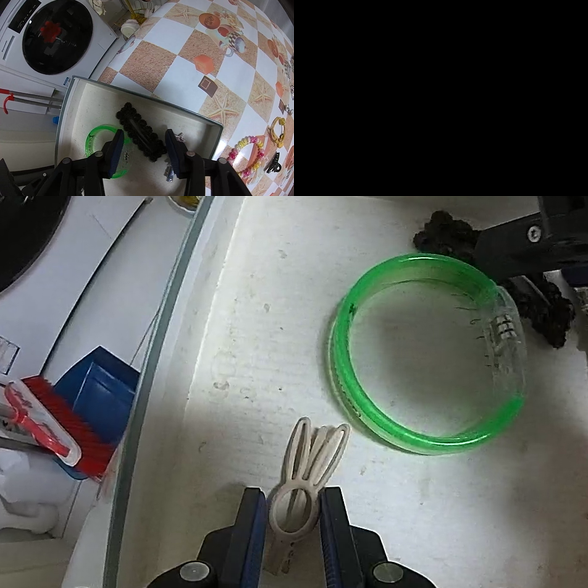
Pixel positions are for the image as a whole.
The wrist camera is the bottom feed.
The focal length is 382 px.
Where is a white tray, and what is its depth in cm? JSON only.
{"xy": [192, 326], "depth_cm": 13.8}
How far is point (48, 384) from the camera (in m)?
0.699
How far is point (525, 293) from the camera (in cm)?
13.5
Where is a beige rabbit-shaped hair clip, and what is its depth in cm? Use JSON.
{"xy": [305, 474], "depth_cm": 13.0}
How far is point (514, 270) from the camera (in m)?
0.115
